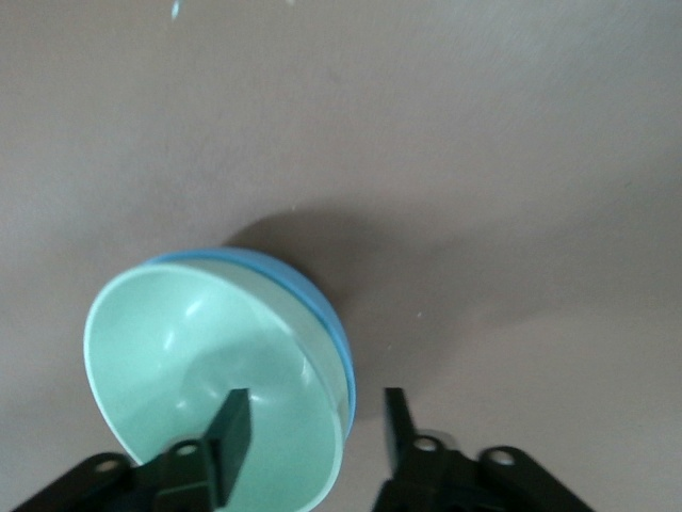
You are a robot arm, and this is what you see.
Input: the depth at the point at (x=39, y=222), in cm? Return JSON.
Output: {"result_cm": 24.2}
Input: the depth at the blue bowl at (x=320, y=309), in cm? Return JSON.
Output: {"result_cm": 17.5}
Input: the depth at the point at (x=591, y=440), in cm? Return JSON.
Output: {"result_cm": 22.8}
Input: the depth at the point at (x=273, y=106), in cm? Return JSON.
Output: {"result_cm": 20.5}
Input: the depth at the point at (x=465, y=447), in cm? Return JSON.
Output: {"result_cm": 23.7}
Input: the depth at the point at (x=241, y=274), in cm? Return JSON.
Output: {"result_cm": 15.9}
